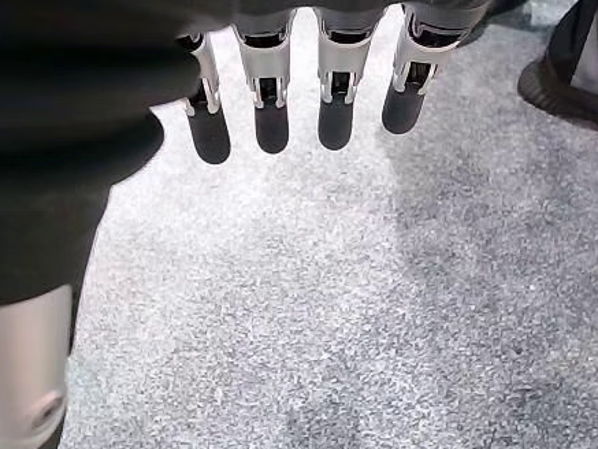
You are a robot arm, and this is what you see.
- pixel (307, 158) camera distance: 72.5 centimeters
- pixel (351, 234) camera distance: 63.9 centimeters
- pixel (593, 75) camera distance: 67.8 centimeters
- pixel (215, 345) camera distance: 55.7 centimeters
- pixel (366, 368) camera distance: 53.2 centimeters
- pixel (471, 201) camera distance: 66.2 centimeters
